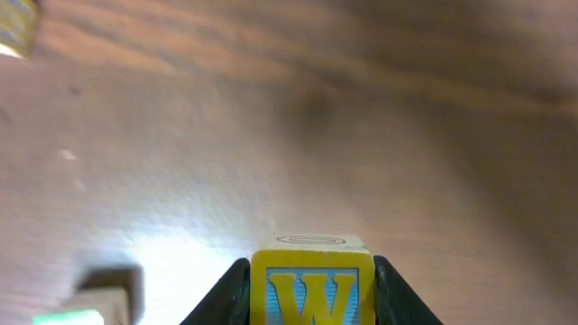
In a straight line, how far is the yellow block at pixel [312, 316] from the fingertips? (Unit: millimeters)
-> 15 millimeters
